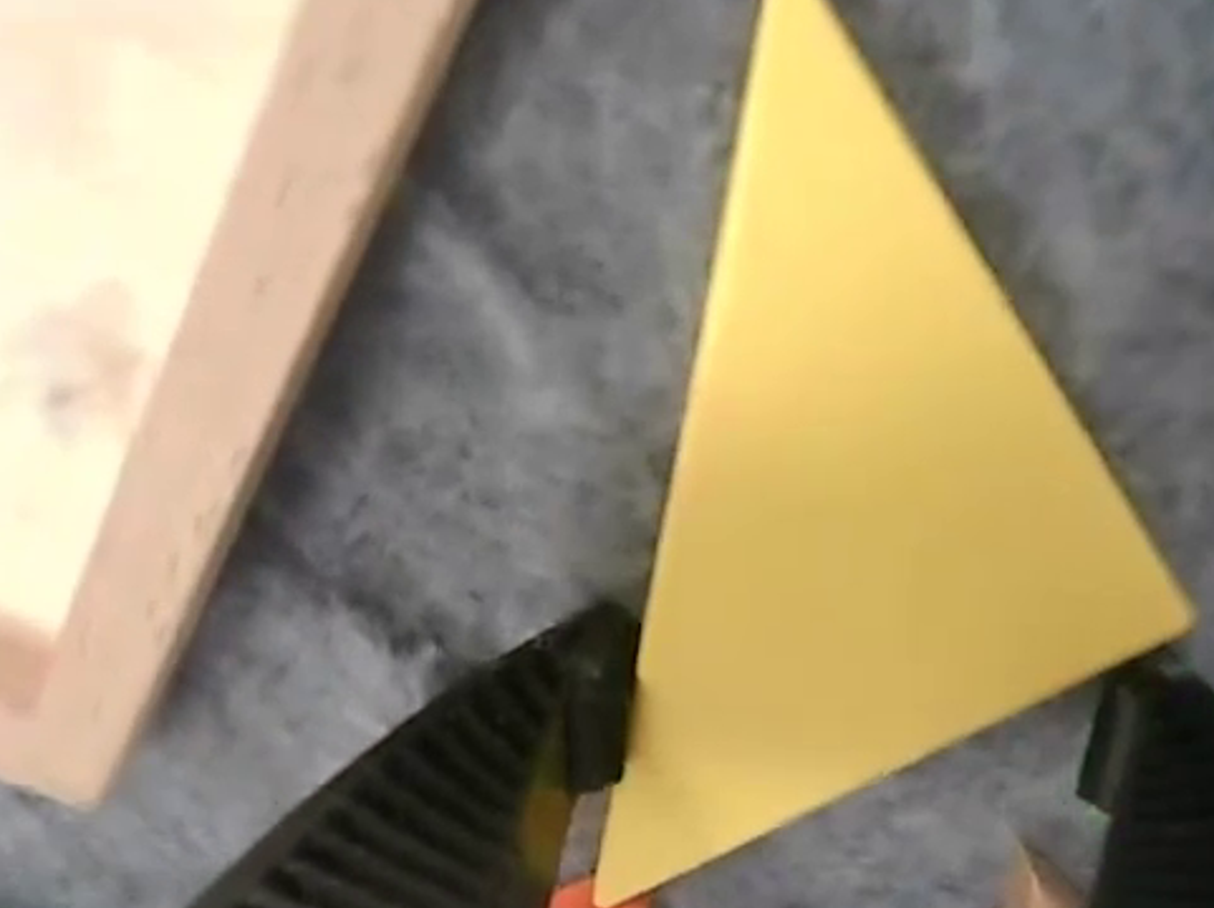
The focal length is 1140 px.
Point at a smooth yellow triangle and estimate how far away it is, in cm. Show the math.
Position in the image: (909, 551)
Endpoints: (685, 423), (1129, 508)
Size in the image = √((1129 − 685)² + (508 − 423)²) = 452 px
Actual size ≈ 8.4 cm
Distance from the camera = focal length × actual size ÷ size in the image = 1140 × 8.4 ÷ 452 = 21.2 cm
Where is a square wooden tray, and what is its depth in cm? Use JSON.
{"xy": [157, 69], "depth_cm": 18.9}
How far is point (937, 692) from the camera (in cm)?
22.2
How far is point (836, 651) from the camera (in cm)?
21.9
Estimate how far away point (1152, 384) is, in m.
0.213
